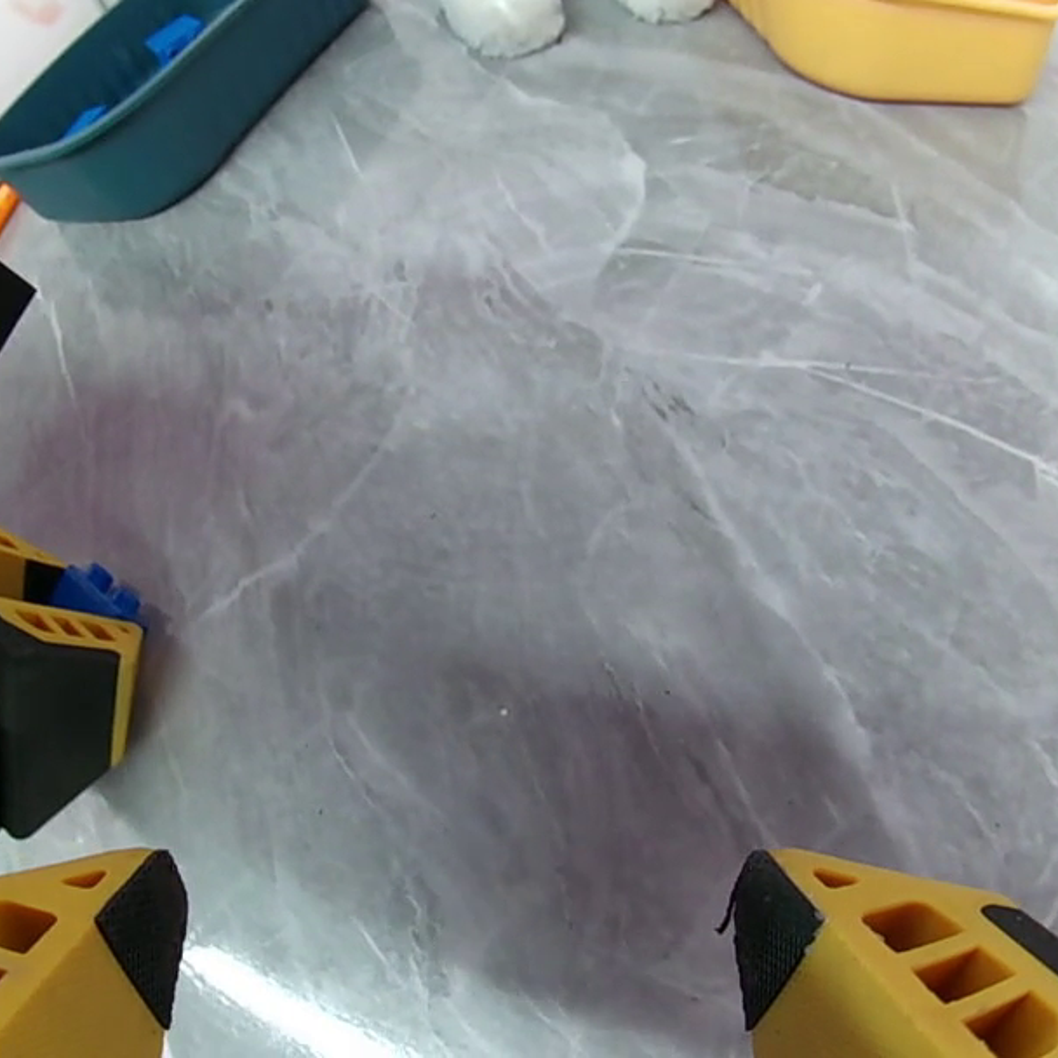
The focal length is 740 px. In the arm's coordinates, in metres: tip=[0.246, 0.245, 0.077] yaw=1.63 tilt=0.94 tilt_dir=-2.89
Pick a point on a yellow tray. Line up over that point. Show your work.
Yellow tray: at (876, 49)
Where the gripper would land: (545, 877)
Error right in the picture ≈ 0.155 m
Error up in the picture ≈ 0.247 m
Picture right, in the arm's axes = (cos(yaw), sin(yaw)) = (cos(1.63), sin(1.63)) = (-0.059, 0.998)
Picture up, in the arm's axes = (-sin(yaw), cos(yaw)) = (-0.998, -0.059)
Move = error right × picture right + error up × picture up = 0.155 × (-0.059, 0.998) + 0.247 × (-0.998, -0.059) = (-0.256, 0.140) m
Goal = tip + move = (0.246, 0.245) + (-0.256, 0.140) = (-0.010, 0.385) m
Distance to move = √((-0.256)² + 0.140²) = 0.292 m
Lined up before moving (within 0.02 m)? 0.292 ≥ 0.02, so no
